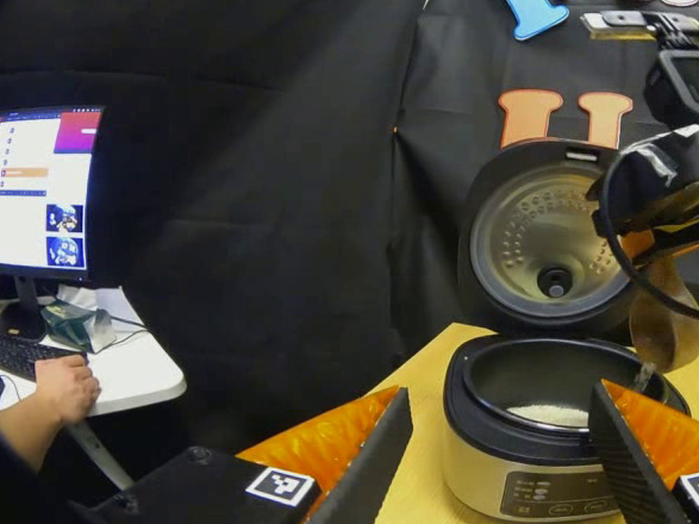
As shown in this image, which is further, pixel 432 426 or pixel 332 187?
pixel 332 187

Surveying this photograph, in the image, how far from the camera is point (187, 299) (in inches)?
31.79

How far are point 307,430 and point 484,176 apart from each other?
0.960 feet

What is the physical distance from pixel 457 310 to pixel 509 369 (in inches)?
21.50

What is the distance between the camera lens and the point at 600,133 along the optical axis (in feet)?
2.004

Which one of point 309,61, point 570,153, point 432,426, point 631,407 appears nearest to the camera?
point 631,407

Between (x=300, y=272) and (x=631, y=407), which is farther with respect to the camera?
(x=300, y=272)

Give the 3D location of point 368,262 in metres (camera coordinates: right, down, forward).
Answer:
(0.048, 0.002, 0.969)

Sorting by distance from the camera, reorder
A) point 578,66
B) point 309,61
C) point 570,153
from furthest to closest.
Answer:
1. point 309,61
2. point 578,66
3. point 570,153

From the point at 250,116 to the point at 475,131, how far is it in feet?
1.723

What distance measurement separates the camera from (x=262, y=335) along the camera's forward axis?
89.2 cm

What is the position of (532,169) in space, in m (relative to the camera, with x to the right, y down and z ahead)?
(0.161, -0.095, 0.302)

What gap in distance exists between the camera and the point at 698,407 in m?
0.345

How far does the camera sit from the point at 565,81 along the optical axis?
2.151 feet

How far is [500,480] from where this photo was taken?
0.211m

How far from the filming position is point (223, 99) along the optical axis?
73.9 centimetres

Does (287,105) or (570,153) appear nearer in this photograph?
(570,153)

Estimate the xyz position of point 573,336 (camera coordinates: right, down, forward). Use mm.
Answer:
(231, 97, 348)

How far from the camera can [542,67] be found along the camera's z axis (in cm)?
69.2

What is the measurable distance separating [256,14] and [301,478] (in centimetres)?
94.3

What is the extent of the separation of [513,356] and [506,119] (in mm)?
667

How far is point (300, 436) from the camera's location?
0.388ft

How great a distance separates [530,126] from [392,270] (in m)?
0.531
